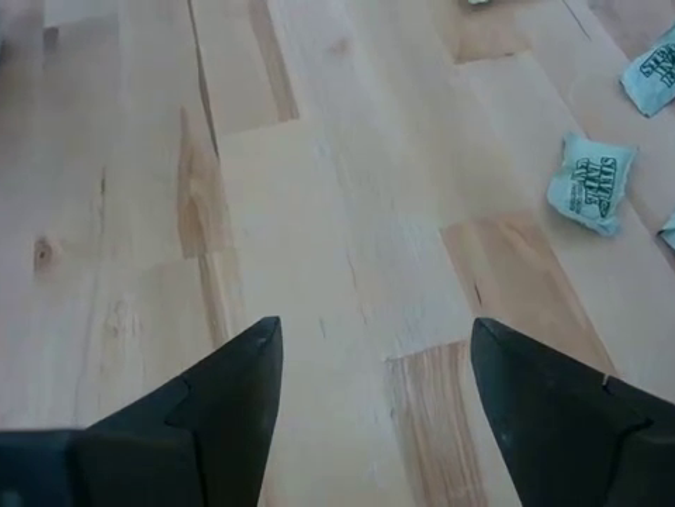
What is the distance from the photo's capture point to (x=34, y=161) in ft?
0.731

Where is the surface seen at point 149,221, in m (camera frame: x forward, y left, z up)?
(0.205, 0.085, 0.014)

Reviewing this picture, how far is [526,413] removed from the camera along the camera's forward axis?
0.265ft

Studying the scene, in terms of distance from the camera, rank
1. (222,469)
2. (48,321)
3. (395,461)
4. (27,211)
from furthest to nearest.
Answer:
1. (27,211)
2. (48,321)
3. (395,461)
4. (222,469)

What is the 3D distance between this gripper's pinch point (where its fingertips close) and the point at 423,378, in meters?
0.070

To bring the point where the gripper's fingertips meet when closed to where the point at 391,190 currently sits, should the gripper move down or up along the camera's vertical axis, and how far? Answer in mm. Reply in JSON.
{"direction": "up", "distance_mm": 49}

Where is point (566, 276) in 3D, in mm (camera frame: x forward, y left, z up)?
(187, -94, -10)

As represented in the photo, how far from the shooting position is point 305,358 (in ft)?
0.575

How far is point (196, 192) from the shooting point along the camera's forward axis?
0.694 feet

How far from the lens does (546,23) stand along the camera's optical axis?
25.4 cm

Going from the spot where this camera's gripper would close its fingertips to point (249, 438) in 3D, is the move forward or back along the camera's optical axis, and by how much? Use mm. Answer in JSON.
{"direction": "back", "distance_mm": 31}

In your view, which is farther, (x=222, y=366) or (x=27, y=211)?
(x=27, y=211)

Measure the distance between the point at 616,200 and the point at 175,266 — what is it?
0.632 ft

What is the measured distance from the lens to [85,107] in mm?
237

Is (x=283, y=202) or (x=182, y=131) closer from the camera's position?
(x=283, y=202)

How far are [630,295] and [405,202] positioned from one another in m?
0.099

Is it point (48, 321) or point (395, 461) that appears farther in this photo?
point (48, 321)

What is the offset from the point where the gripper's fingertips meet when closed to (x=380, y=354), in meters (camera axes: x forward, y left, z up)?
(0.066, -0.006, -0.019)

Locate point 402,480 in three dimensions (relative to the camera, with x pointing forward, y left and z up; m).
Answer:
(0.155, -0.023, -0.078)

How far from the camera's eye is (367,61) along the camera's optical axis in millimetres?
246

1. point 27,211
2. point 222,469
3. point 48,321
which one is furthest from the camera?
point 27,211

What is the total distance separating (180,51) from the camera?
254 mm

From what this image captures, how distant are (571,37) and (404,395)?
0.216m

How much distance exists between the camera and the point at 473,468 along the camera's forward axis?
156mm

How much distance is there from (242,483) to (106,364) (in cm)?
12.6

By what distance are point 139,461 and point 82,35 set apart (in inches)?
11.54

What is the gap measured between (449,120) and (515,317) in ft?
0.338
